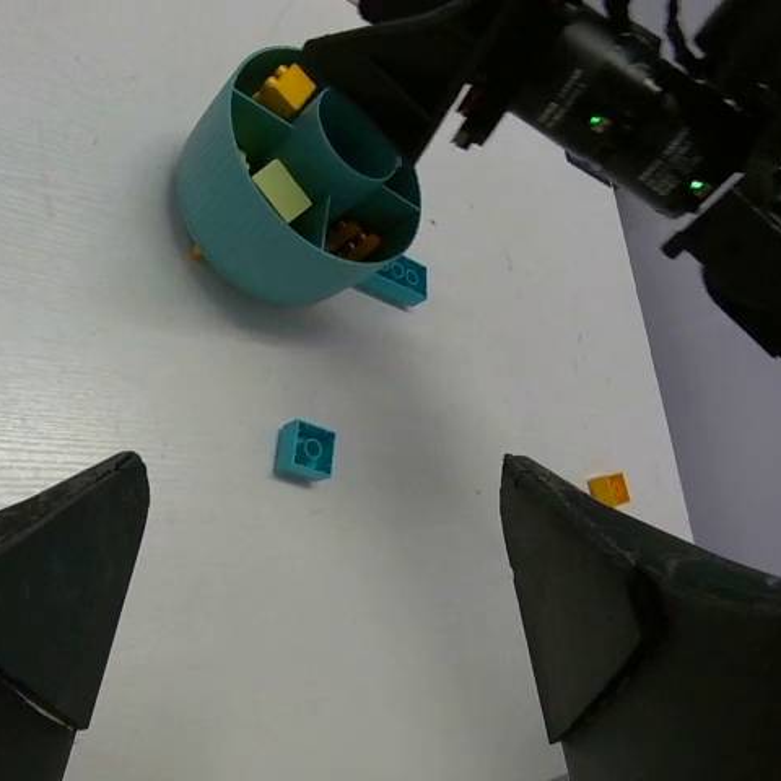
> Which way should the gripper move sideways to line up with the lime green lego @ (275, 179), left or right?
left
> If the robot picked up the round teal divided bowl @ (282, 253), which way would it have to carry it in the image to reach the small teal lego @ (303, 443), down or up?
down
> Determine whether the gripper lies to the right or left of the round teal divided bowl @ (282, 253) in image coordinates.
right
